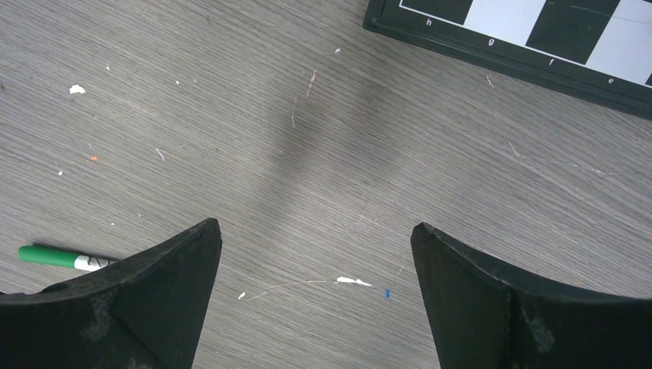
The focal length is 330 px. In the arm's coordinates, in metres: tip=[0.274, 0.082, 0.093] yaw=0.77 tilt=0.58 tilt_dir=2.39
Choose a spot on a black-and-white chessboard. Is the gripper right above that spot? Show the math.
Black-and-white chessboard: pixel (571, 45)
Spot straight below the gripper: (320, 180)
Error right in the picture ≈ 0.135 m
Error up in the picture ≈ 0.083 m
Picture right, in the arm's axes = (cos(yaw), sin(yaw)) = (cos(0.77), sin(0.77)) = (0.718, 0.696)
Picture up, in the arm's axes = (-sin(yaw), cos(yaw)) = (-0.696, 0.718)
Move = error right * picture right + error up * picture up = 0.135 * (0.718, 0.696) + 0.083 * (-0.696, 0.718) = (0.039, 0.154) m
New position = tip + move = (0.274, 0.082) + (0.039, 0.154) = (0.313, 0.236) m
Distance to move = sqrt(0.039^2 + 0.154^2) = 0.159 m
Lined up (within 0.02 m)? 0.159 >= 0.02, so no
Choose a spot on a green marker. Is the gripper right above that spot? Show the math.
Green marker: pixel (32, 254)
Spot straight below the gripper: (320, 180)
Error right in the picture ≈ -0.218 m
Error up in the picture ≈ -0.059 m
Picture right, in the arm's axes = (cos(yaw), sin(yaw)) = (cos(0.77), sin(0.77)) = (0.718, 0.696)
Picture up, in the arm's axes = (-sin(yaw), cos(yaw)) = (-0.696, 0.718)
Move = error right * picture right + error up * picture up = -0.218 * (0.718, 0.696) + (-0.059) * (-0.696, 0.718) = (-0.115, -0.194) m
New position = tip + move = (0.274, 0.082) + (-0.115, -0.194) = (0.159, -0.112) m
Distance to move = sqrt((-0.115)^2 + (-0.194)^2) = 0.226 m
Lined up (within 0.02 m)? 0.226 >= 0.02, so no
